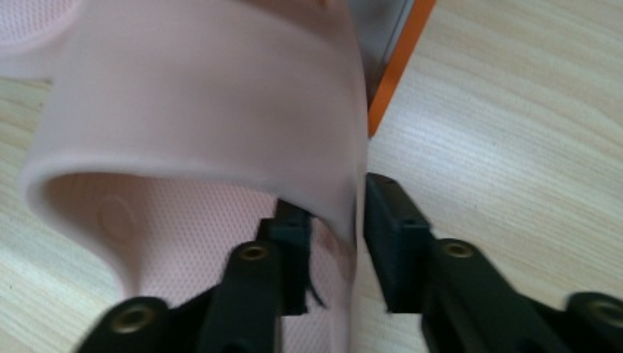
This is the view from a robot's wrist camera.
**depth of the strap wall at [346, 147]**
99 millimetres

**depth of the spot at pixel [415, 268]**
75 millimetres

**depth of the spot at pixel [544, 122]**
168 millimetres

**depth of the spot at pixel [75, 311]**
149 millimetres

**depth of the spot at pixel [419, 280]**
75 millimetres

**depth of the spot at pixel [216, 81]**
82 millimetres

